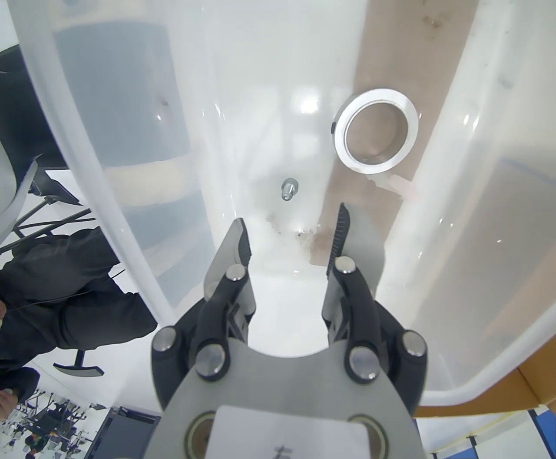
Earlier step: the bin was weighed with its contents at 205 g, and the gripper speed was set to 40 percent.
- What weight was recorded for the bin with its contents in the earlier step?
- The recorded weight was 205 g.
- camera to the small silver metal stud at (289, 188) distance pls
A rough figure will do.
- Approx. 16 centimeters
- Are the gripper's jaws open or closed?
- Open
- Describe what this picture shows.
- A two-fingered gripper points into a translucent plastic bin holding a white ring, possibly a roll of tape, and a small silver metal piece, with a person in dark clothes partly visible off to the left.
- depth of pixel (222, 92)
A rough figure will do.
- Approx. 13 centimeters
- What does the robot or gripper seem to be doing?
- It seems to be reaching into a plastic bin to pick up a small item.
- Farther one, pixel (423, 295) or pixel (466, 119)?
- Pixel (423, 295)
